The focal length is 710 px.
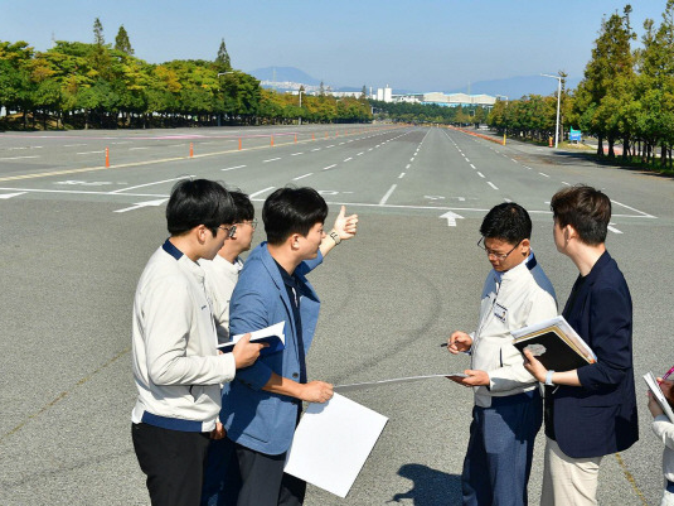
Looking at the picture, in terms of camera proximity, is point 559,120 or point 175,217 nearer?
point 175,217

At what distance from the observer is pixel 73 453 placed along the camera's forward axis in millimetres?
4550

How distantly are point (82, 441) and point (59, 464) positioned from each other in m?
0.34

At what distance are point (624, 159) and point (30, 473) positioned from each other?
148 feet

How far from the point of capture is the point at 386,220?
15595 mm

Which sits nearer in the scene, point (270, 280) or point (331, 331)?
point (270, 280)

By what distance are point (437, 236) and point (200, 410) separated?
1118cm

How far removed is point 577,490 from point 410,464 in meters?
1.62

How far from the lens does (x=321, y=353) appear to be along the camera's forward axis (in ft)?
21.7

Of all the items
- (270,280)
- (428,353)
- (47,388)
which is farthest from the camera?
(428,353)

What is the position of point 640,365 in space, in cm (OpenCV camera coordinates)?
(279, 103, 646)

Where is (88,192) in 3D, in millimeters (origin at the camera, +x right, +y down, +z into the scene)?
(-6202, -1513, 18136)

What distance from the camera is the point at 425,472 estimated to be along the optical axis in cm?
440

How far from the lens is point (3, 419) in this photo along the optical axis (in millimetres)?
5053

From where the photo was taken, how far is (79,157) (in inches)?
1158

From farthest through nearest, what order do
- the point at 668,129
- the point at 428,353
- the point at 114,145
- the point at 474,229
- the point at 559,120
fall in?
the point at 559,120
the point at 114,145
the point at 668,129
the point at 474,229
the point at 428,353

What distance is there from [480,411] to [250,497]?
1081 millimetres

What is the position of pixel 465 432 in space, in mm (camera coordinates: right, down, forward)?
(901, 1254, 4976)

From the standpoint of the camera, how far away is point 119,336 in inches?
278

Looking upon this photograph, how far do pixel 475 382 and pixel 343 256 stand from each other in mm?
8556

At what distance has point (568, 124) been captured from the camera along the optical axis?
55.7 meters

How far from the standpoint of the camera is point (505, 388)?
10.1 ft
